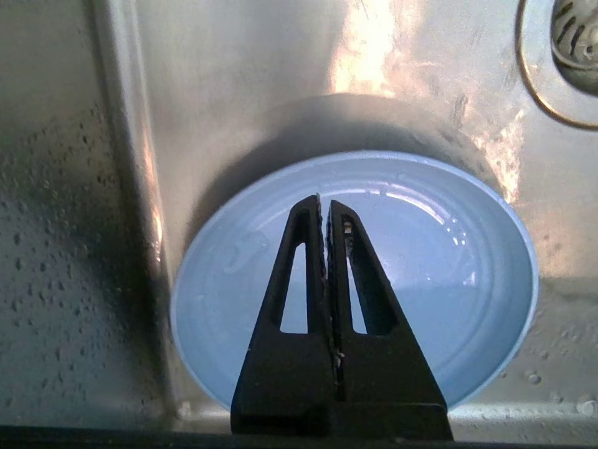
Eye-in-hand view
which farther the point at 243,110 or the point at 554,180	The point at 554,180.
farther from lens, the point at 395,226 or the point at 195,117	The point at 395,226.
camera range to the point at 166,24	6.7 inches.
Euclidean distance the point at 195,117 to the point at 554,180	7.4 inches.
